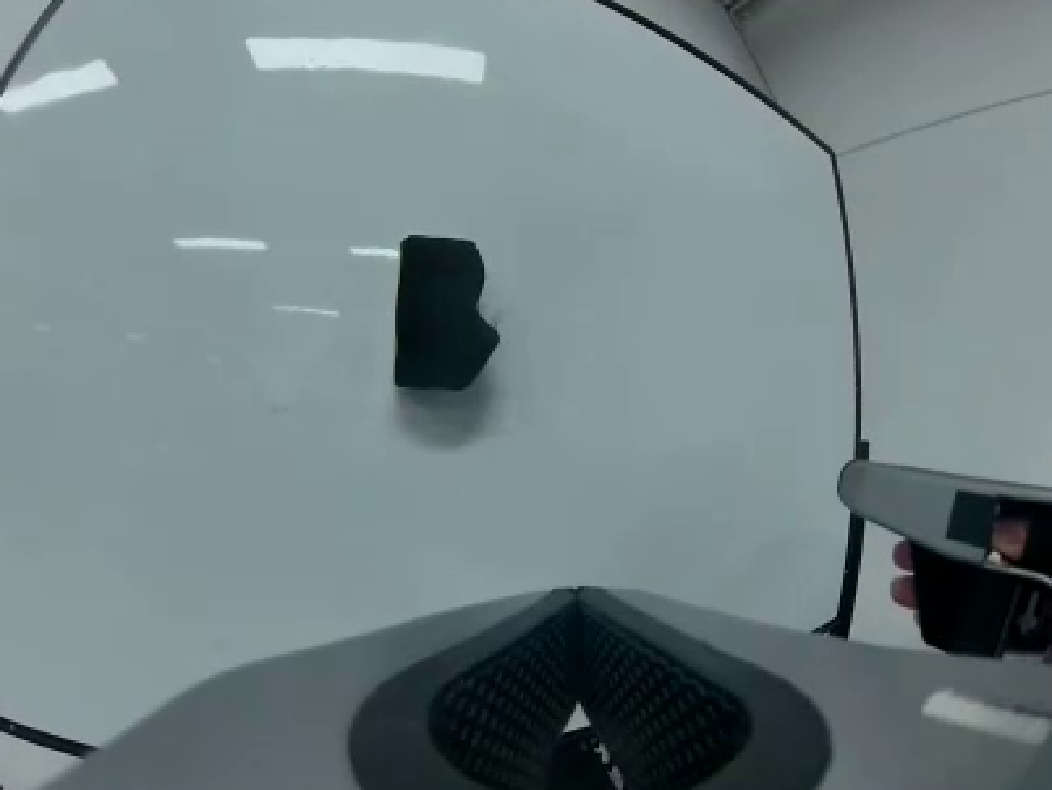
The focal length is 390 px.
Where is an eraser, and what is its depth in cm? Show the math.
Location: (443, 315)
Endpoints: (395, 313), (479, 315)
Apparent span = √((479 − 395)² + (315 − 313)²) = 84 px
True span ≈ 5.8 cm
Depth = focal length × true span / apparent span = 390 × 5.8 / 84 = 26.9 cm
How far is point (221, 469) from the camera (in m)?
0.22
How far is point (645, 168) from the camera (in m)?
0.40
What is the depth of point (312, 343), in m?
0.25
